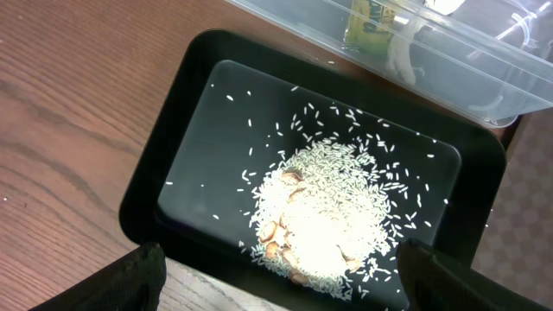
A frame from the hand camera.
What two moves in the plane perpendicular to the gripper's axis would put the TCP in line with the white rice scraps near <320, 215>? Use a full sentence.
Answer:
The alignment correction needed for the white rice scraps near <320, 215> in the gripper's frame is 1.5 in right and 3.4 in down.
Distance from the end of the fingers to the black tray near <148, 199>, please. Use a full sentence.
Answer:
Right now, the black tray near <148, 199> is 7.7 in from the gripper tips.
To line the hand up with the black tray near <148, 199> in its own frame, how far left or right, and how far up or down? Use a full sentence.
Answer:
The alignment correction needed for the black tray near <148, 199> in the gripper's frame is 4.6 in left and 2.9 in down.
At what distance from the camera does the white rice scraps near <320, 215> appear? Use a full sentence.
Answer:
Along the camera's viewing axis, the white rice scraps near <320, 215> are 10.0 in out.
